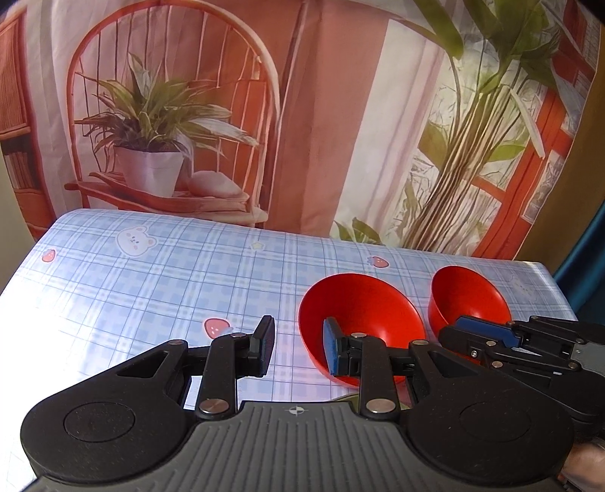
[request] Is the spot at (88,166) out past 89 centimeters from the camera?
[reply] No.
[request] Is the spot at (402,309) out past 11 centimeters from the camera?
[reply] Yes.
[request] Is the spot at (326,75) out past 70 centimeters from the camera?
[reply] No.
